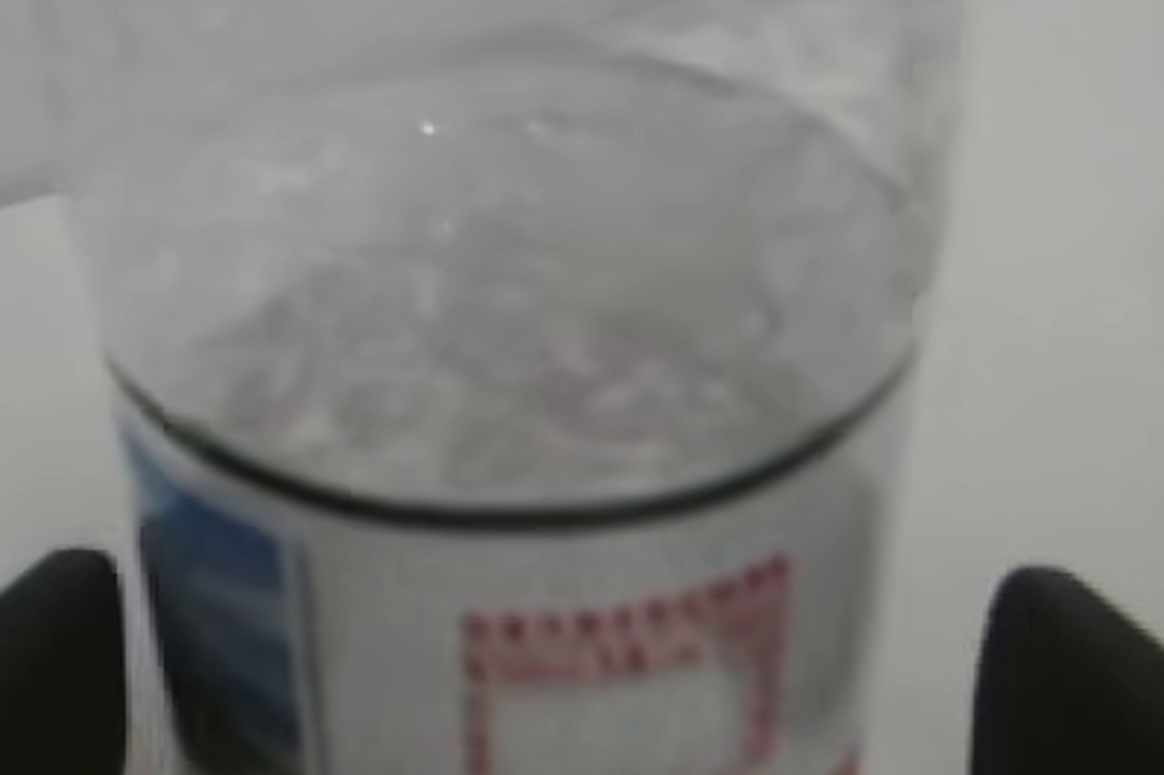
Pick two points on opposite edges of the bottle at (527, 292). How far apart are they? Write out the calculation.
Actual size: about 18.4 cm
Opposite edges: (95, 292), (922, 292)
Apparent size = 922 - 95 = 827 px
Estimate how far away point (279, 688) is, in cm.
9.2
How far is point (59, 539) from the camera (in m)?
0.254
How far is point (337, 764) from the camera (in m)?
0.092
